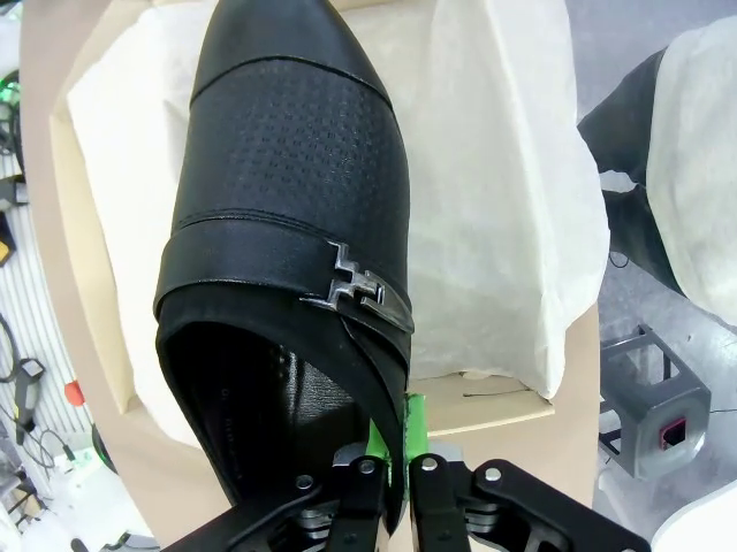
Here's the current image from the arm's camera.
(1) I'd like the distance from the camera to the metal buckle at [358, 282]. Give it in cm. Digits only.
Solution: 12.1
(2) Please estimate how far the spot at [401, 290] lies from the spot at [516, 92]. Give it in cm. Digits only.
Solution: 13.2
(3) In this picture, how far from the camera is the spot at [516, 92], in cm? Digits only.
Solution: 18.8
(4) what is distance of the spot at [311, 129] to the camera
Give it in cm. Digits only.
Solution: 12.8
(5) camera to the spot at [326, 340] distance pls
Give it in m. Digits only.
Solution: 0.111
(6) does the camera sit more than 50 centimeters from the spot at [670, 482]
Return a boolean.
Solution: True
